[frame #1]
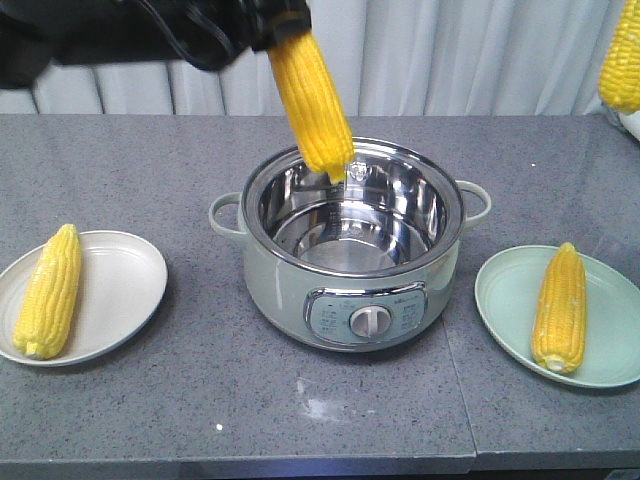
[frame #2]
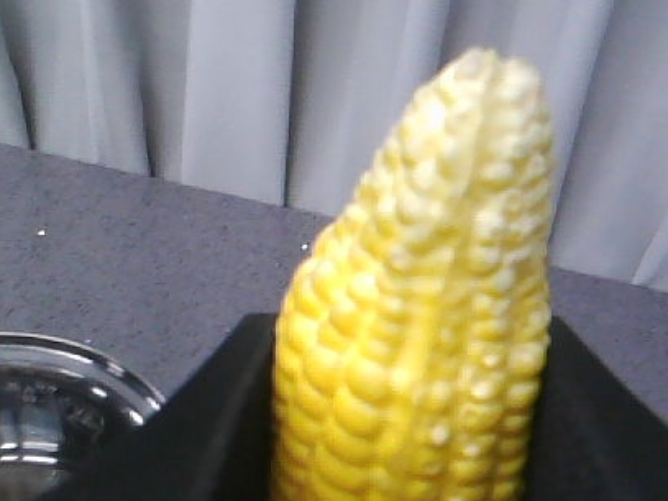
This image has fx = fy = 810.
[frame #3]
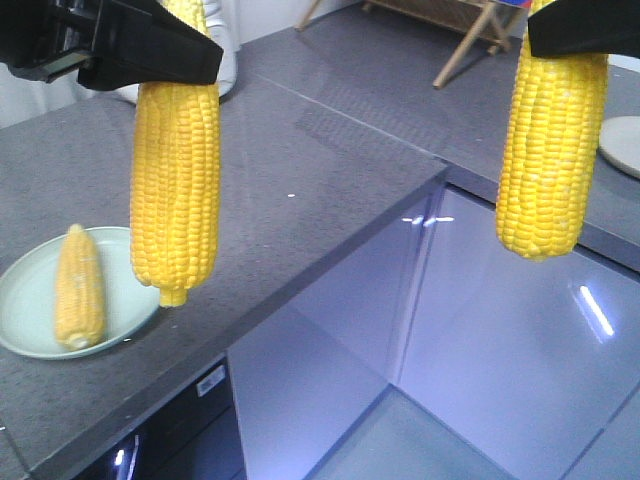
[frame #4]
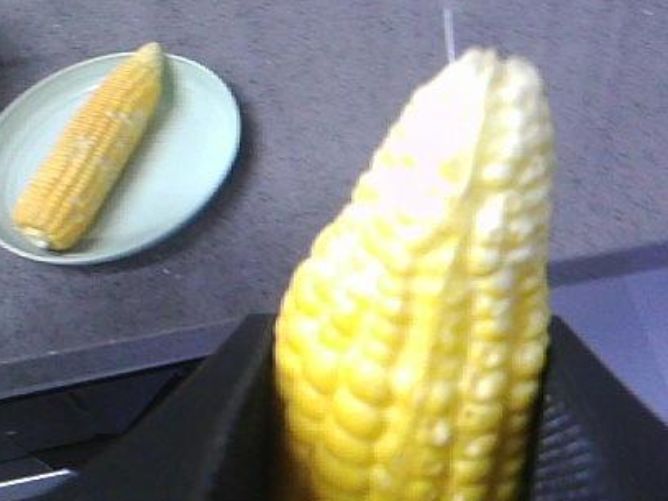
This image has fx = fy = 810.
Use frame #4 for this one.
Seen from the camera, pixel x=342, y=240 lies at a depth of 10.5 cm.
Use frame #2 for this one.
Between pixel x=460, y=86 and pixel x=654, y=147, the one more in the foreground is pixel x=460, y=86.
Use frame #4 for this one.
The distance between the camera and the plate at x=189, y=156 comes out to 63.0 cm.
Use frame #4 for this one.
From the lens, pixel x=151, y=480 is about 7.8 cm away.
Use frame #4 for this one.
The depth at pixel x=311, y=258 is 11.0 cm.
